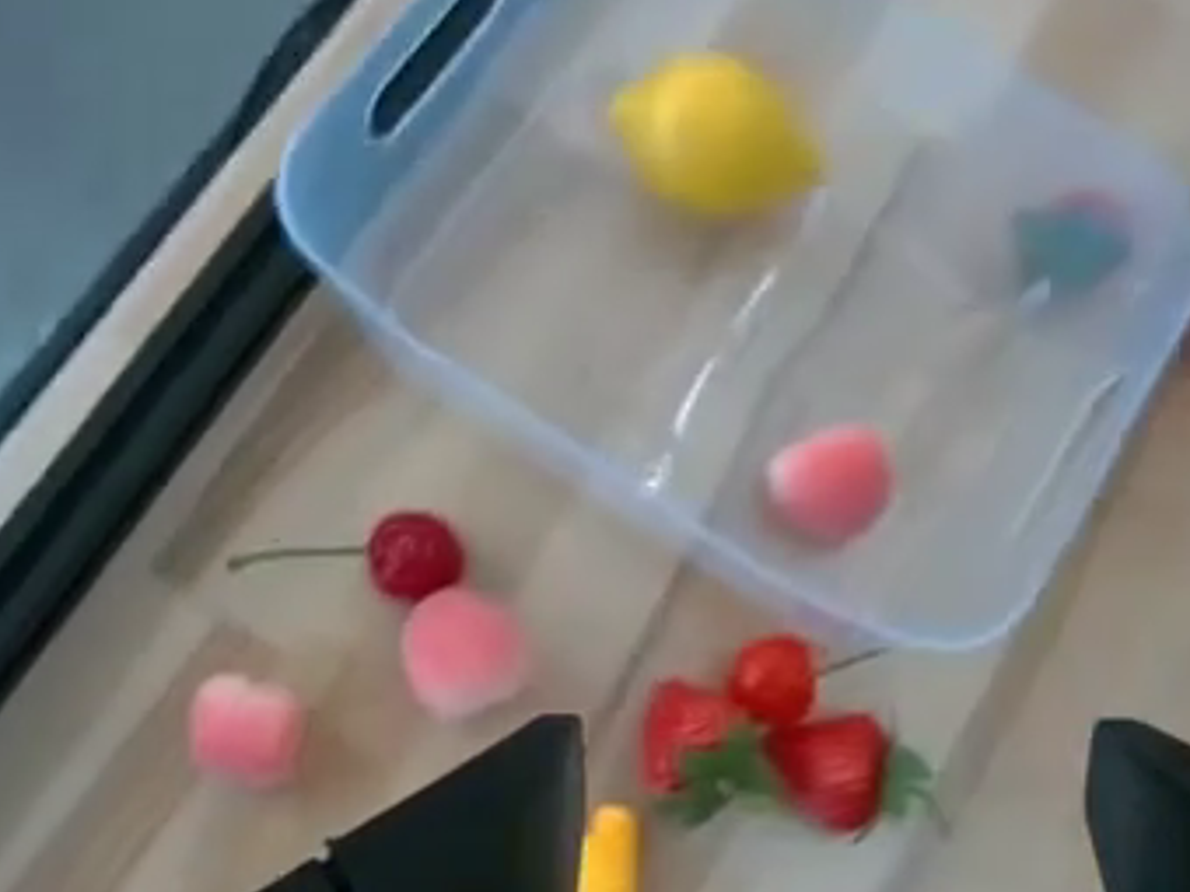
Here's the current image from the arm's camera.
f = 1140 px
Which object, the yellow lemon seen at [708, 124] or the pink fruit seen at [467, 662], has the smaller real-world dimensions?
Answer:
The pink fruit
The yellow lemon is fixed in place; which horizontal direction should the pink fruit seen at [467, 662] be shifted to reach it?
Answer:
Right
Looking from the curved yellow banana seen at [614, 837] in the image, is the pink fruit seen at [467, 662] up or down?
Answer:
Up
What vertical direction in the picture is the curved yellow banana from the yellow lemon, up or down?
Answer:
Down
